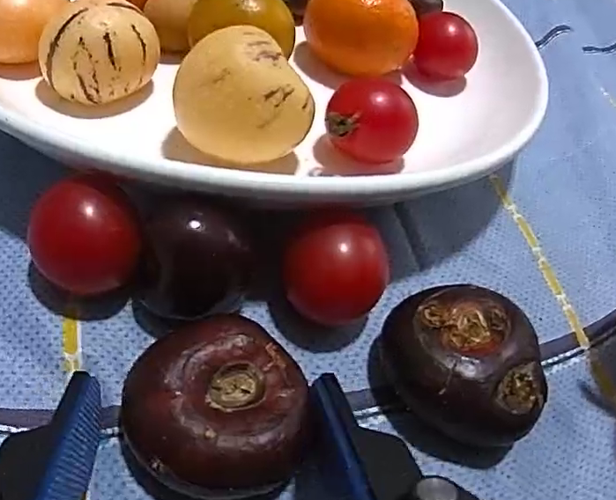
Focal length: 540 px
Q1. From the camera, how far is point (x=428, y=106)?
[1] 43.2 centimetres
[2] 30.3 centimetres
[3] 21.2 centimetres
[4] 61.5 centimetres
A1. 3

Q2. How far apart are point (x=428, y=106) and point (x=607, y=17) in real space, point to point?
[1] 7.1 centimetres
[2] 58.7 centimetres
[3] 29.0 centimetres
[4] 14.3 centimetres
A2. 3

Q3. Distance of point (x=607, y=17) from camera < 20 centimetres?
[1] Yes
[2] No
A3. 2

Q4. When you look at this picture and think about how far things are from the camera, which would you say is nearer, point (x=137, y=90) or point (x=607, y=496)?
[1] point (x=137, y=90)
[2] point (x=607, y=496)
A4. 2

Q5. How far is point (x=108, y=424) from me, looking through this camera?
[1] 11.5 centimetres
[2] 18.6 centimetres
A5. 1

